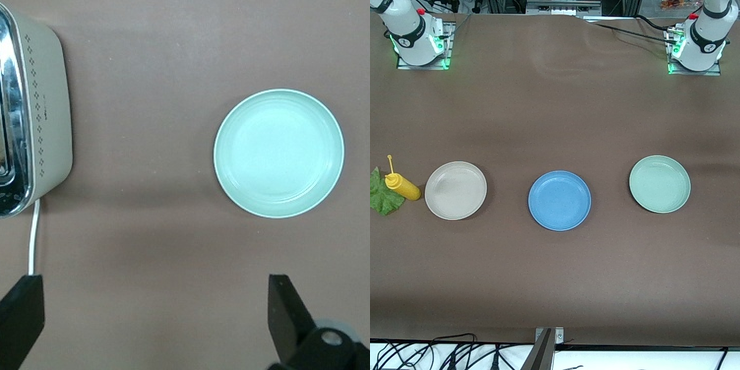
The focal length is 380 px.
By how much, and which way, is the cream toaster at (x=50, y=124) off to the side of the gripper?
Left by 15.9 cm.
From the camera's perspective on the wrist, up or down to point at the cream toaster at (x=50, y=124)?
Up.
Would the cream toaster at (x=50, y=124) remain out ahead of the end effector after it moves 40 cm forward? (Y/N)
N.
